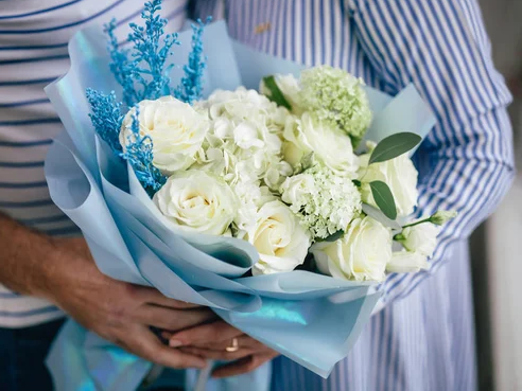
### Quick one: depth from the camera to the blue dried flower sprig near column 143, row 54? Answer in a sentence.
The depth of the blue dried flower sprig near column 143, row 54 is 73.8 centimeters.

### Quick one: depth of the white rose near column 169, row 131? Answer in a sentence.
The depth of the white rose near column 169, row 131 is 69.5 centimeters.

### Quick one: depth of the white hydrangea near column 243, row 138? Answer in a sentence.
The depth of the white hydrangea near column 243, row 138 is 73.0 centimeters.

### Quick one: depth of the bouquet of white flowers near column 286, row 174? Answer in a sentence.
The depth of the bouquet of white flowers near column 286, row 174 is 77.1 centimeters.

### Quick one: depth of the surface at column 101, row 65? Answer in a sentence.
The depth of the surface at column 101, row 65 is 84.0 centimeters.

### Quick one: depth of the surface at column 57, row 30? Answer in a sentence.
The depth of the surface at column 57, row 30 is 91.0 centimeters.

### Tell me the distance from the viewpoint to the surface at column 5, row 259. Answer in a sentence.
The z-distance from the camera to the surface at column 5, row 259 is 88.6 centimeters.

